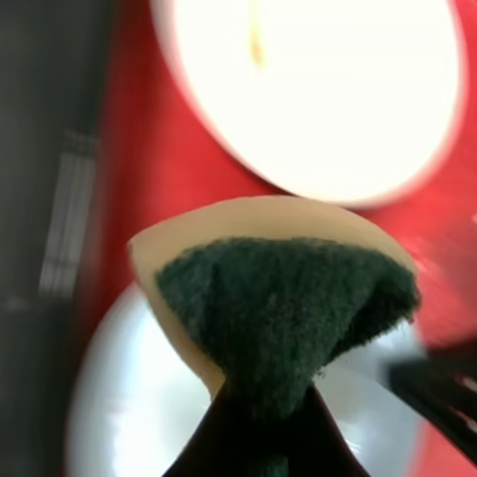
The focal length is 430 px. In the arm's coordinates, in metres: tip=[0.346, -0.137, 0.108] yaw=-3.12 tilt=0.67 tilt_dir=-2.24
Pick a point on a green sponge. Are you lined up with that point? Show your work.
Green sponge: pixel (280, 302)
Where the gripper would land if lowered straight down: (155, 321)
Error right in the picture ≈ -0.010 m (measured in the arm's xy plane; from this camera angle, the point appears right of the landing spot)
Error up in the picture ≈ 0.022 m
Picture right, in the arm's axes = (cos(yaw), sin(yaw)) = (cos(-3.12), sin(-3.12)) = (-1.000, -0.022)
Picture up, in the arm's axes = (-sin(yaw), cos(yaw)) = (0.022, -1.000)
Move = error right × picture right + error up × picture up = -0.010 × (-1.000, -0.022) + 0.022 × (0.022, -1.000) = (0.010, -0.022) m
Goal = tip + move = (0.346, -0.137) + (0.010, -0.022) = (0.356, -0.159) m
Distance to move = √(0.010² + (-0.022)²) = 0.024 m
Lined up (within 0.02 m)? 0.024 ≥ 0.02, so no
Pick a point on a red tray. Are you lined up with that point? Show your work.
Red tray: pixel (171, 172)
Where the gripper would land if lowered straight down: (155, 321)
Error right in the picture ≈ 0.007 m
Error up in the picture ≈ 0.070 m
Picture right, in the arm's axes = (cos(yaw), sin(yaw)) = (cos(-3.12), sin(-3.12)) = (-1.000, -0.022)
Picture up, in the arm's axes = (-sin(yaw), cos(yaw)) = (0.022, -1.000)
Move = error right × picture right + error up × picture up = 0.007 × (-1.000, -0.022) + 0.070 × (0.022, -1.000) = (-0.005, -0.070) m
Goal = tip + move = (0.346, -0.137) + (-0.005, -0.070) = (0.341, -0.207) m
Distance to move = √((-0.005)² + (-0.070)²) = 0.070 m
Lined up (within 0.02 m)? 0.070 ≥ 0.02, so no
